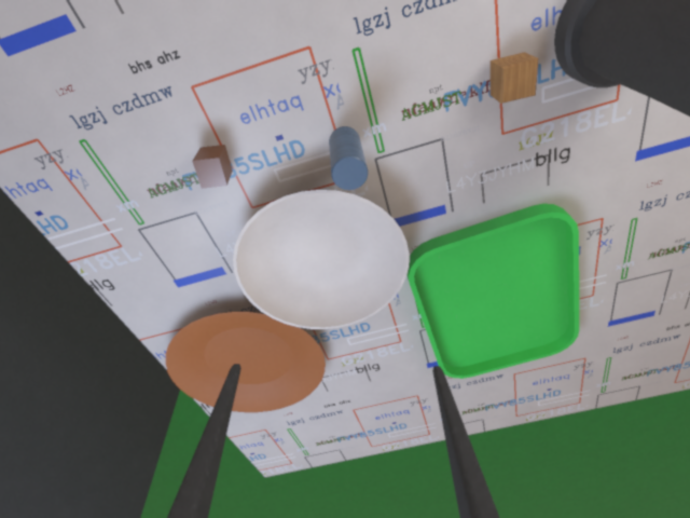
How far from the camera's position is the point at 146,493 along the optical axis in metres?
0.779

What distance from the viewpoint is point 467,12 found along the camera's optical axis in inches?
12.09

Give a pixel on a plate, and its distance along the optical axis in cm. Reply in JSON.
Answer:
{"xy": [261, 354], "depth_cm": 52.2}

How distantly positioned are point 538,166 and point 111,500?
2.762 ft

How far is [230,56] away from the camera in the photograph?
316mm

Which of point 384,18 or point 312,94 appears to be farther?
point 312,94

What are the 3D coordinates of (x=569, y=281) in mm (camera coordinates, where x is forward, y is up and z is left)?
(471, -26, -265)

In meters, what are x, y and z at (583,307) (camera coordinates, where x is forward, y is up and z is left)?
(0.512, -0.061, -0.306)

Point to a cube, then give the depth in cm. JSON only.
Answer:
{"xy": [513, 77], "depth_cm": 31.1}

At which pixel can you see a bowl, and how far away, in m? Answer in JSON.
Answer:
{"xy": [320, 259], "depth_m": 0.436}

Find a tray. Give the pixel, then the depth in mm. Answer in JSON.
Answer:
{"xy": [499, 290], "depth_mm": 482}

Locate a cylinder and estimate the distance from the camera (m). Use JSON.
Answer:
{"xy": [347, 159], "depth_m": 0.300}

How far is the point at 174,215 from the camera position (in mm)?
397

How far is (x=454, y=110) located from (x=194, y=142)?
23.1cm

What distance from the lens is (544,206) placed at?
1.344 feet

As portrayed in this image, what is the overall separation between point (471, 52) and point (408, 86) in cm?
5.6

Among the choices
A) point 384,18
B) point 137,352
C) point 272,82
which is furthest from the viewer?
point 137,352

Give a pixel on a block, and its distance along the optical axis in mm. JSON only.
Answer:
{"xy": [212, 166], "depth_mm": 338}

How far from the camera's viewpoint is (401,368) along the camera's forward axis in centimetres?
56.5

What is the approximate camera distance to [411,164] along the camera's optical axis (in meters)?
0.380

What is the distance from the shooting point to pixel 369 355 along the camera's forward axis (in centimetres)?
54.3

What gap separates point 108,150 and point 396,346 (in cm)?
39.4
